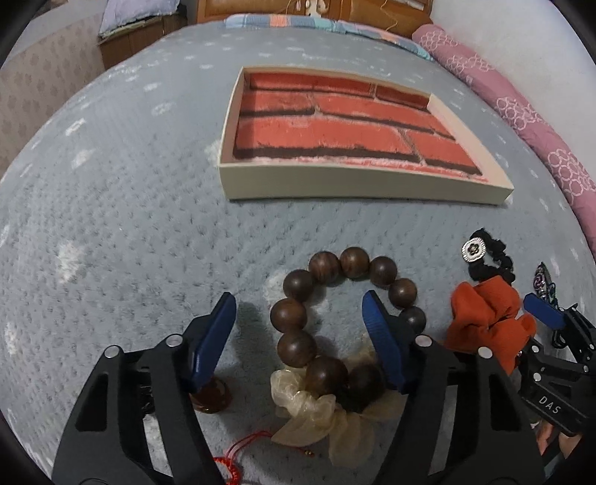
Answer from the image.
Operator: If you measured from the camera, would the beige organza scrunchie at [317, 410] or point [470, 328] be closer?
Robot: The beige organza scrunchie at [317, 410]
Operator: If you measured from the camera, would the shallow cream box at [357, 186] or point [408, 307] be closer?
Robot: Point [408, 307]
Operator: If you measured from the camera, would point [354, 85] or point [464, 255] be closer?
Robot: Point [464, 255]
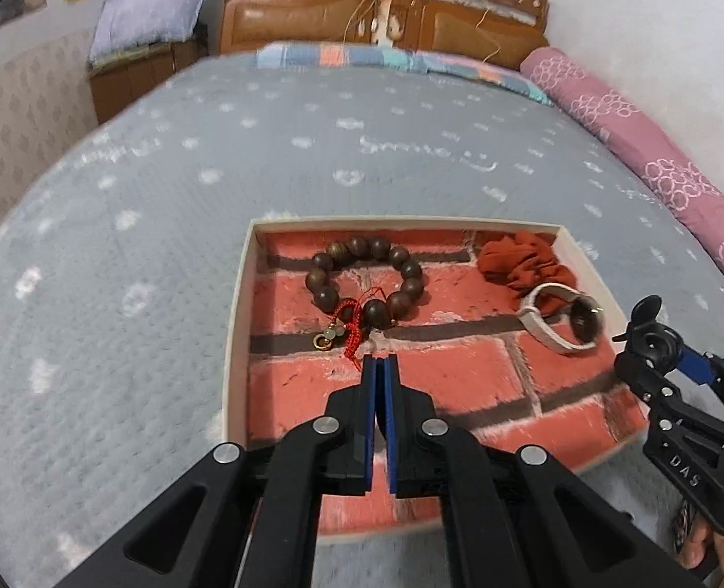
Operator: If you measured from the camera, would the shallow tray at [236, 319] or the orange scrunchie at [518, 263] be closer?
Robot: The shallow tray
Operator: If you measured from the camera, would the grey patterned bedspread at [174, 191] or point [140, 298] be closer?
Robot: Point [140, 298]
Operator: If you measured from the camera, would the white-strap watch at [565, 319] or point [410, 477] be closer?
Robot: Point [410, 477]
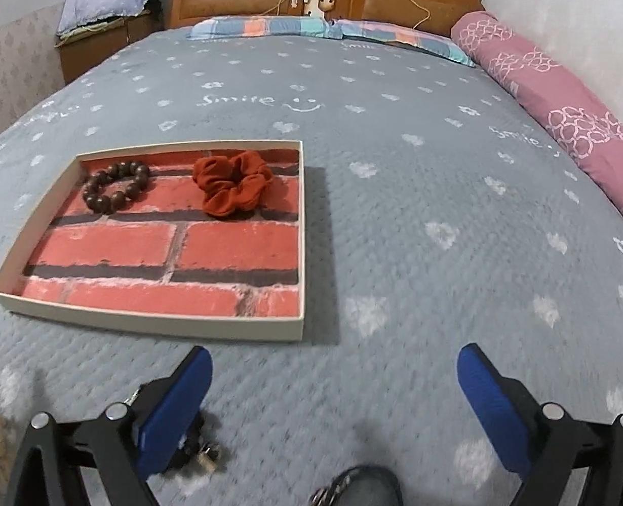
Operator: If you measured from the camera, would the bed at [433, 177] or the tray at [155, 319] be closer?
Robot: The tray
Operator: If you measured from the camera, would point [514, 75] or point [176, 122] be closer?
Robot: Point [176, 122]
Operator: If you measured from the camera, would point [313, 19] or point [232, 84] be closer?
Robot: Point [232, 84]
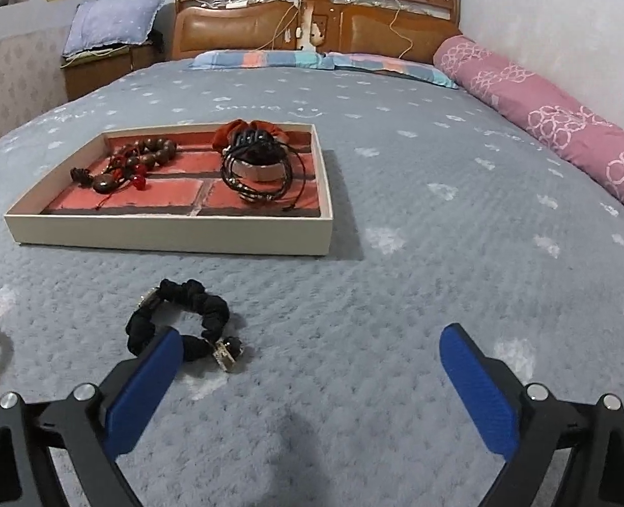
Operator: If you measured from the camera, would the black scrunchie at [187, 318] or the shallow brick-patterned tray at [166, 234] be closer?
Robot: The black scrunchie
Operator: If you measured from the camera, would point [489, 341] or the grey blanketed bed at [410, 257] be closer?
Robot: Point [489, 341]
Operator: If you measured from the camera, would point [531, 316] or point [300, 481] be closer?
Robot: Point [300, 481]
